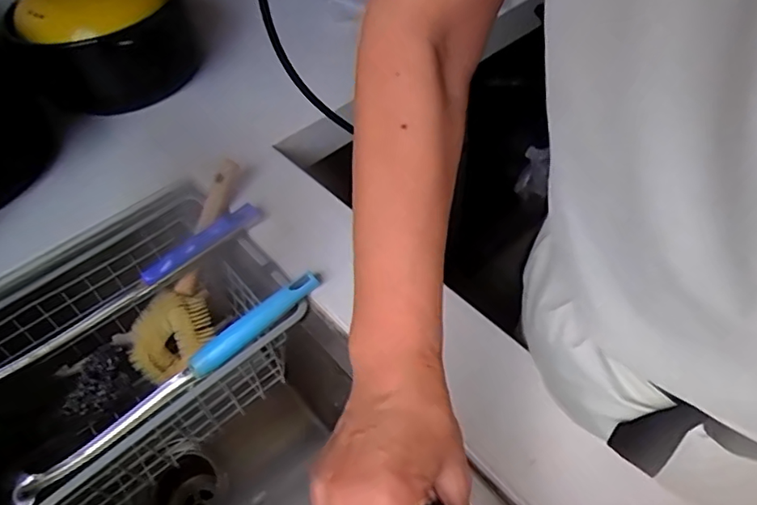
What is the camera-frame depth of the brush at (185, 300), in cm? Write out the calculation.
Edges: (240, 166), (132, 364)
True size parallel to the image plane ≈ 22.9 cm
Size in the image = √((240 − 132)² + (364 − 166)²) = 226 px
Focal length ≈ 550 px
Depth = focal length × true size ÷ size in the image = 550 × 22.9 ÷ 226 = 55.7 cm
